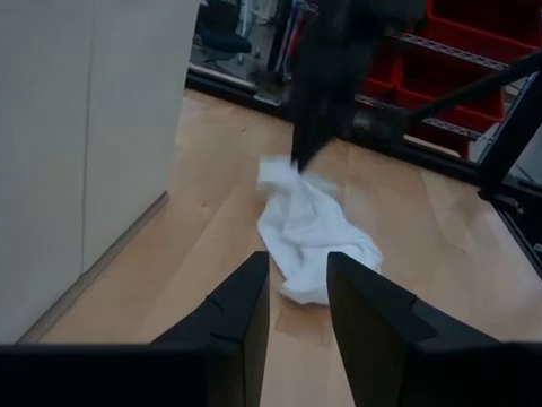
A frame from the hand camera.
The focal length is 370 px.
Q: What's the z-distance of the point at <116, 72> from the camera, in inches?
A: It's 8.3 in away.
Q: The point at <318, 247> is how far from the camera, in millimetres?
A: Somewhere near 346 mm.
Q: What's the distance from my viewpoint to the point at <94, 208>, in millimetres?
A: Roughly 238 mm from the viewpoint.
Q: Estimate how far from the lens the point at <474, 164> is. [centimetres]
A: Maybe 66.4 cm.
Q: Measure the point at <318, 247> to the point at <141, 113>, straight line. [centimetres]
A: The distance is about 19.3 cm.
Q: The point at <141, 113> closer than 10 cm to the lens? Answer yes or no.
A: no
